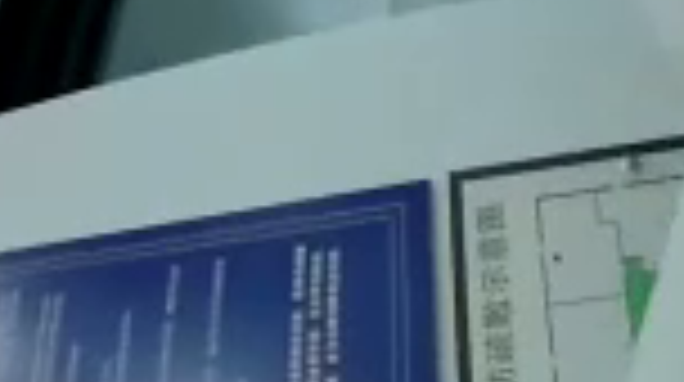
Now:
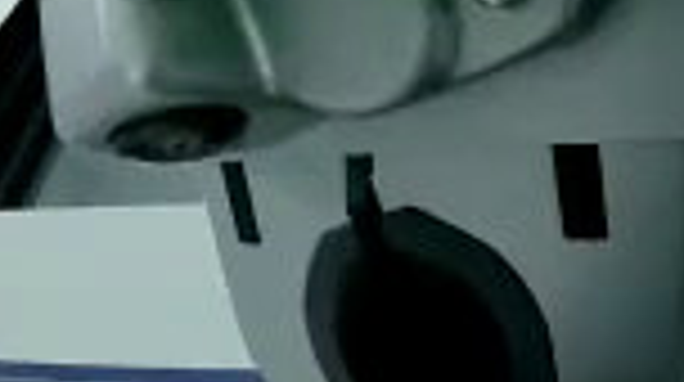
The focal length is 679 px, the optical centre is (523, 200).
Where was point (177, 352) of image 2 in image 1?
[252, 196]
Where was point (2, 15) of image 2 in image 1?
out of view
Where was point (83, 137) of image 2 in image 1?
moved
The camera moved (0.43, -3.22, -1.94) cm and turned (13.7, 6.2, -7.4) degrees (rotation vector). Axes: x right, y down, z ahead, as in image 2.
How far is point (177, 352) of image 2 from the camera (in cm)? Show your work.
In image 1: (252, 196)
Lens distortion: too large to triangulate
Depth ≈ 40.8 cm
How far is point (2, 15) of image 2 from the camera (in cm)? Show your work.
In image 1: out of view, so can't triangulate
Depth ≈ 108.3 cm
